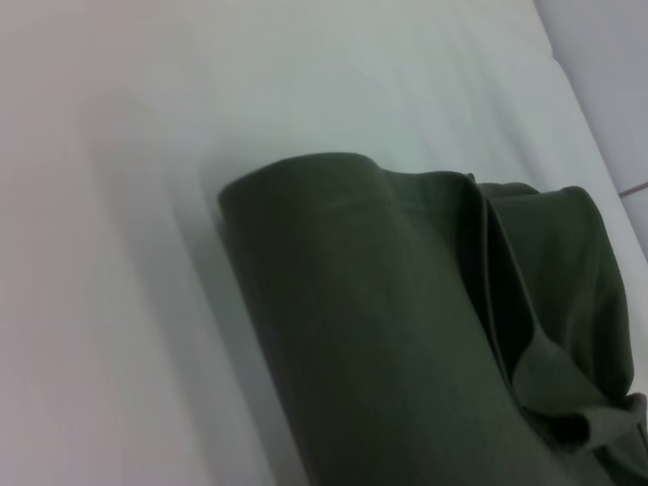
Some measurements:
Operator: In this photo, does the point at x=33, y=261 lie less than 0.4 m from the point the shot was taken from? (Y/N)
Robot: Y
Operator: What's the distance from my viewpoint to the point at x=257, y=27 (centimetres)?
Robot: ~28.6 cm
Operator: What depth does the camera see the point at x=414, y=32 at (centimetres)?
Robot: ~43.1 cm
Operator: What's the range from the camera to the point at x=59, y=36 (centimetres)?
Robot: ~20.0 cm
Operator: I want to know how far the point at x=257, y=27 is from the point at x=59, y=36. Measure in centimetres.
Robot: ~10.7 cm
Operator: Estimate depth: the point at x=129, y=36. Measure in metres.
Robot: ~0.223 m
